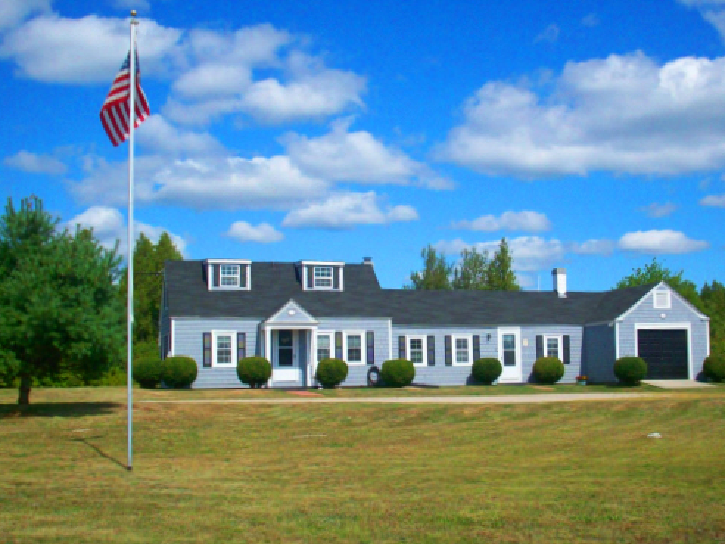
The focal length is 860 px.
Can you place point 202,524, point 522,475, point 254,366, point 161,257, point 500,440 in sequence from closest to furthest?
point 202,524, point 522,475, point 500,440, point 254,366, point 161,257

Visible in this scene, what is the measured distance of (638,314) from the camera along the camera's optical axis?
36315 mm

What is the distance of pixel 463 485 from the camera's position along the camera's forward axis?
11.9m

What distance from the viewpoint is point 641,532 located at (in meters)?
8.85

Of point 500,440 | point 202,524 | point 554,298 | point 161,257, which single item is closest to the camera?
point 202,524

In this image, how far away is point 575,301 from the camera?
41418 millimetres

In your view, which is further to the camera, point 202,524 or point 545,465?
point 545,465

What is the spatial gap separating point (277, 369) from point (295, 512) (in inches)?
974

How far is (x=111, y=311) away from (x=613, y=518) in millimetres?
12859

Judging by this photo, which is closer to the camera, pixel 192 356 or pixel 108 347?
pixel 108 347

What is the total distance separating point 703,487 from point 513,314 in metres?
28.0

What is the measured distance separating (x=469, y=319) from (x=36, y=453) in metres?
24.8

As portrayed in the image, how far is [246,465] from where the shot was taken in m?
14.4

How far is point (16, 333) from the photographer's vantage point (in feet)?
61.2

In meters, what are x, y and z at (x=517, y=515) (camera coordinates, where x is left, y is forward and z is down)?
(-1.77, 9.73, 2.76)

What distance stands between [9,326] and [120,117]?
260 inches

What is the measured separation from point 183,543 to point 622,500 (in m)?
5.28

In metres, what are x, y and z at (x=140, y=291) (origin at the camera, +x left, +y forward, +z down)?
(15.82, 62.44, 1.37)

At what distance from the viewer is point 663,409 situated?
68.6 feet

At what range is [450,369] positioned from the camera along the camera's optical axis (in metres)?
37.3

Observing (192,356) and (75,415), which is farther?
(192,356)

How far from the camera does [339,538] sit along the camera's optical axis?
8816mm

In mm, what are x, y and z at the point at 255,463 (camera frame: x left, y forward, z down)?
(1786, 14557, 3211)
